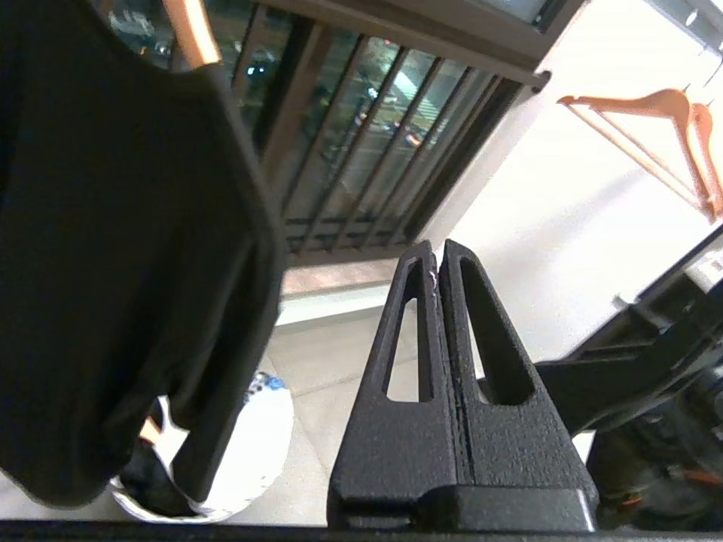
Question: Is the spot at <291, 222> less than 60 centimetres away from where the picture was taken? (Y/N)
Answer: N

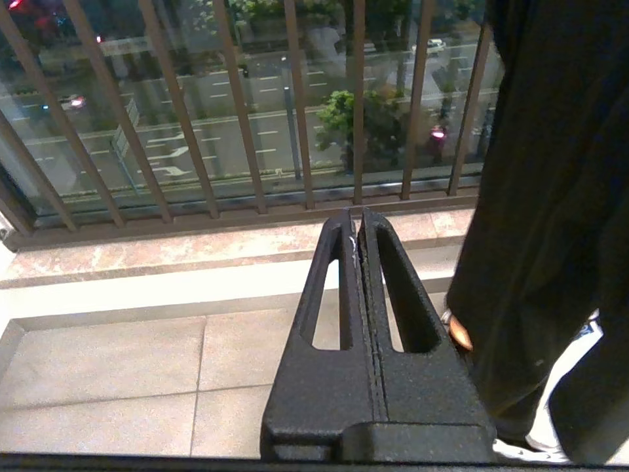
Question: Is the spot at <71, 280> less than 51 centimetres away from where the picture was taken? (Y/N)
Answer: N

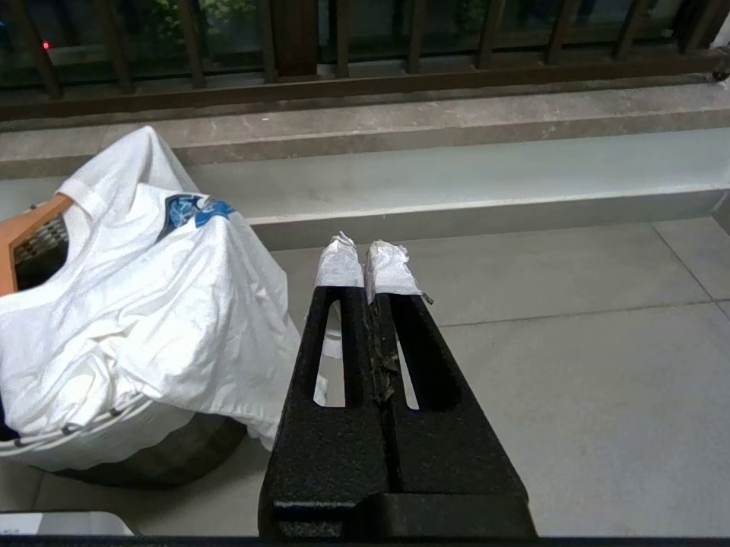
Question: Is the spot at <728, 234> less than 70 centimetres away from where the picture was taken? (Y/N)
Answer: N

